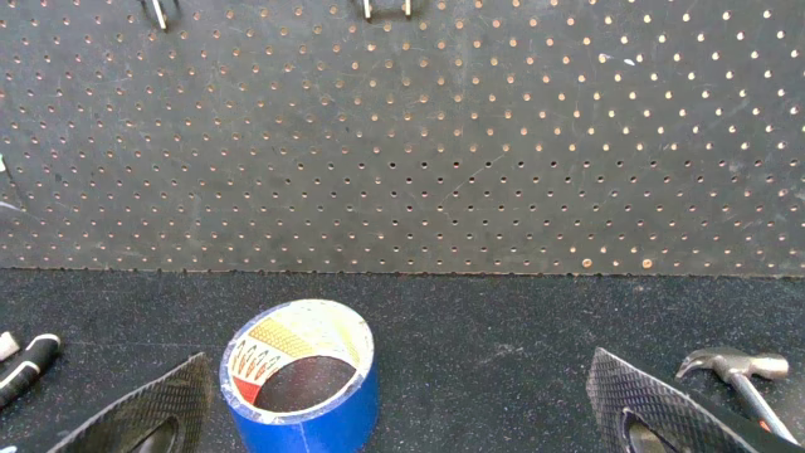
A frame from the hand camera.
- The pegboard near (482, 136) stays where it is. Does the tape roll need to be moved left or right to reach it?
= right
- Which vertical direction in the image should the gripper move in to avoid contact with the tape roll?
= up
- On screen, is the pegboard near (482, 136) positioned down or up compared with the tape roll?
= up
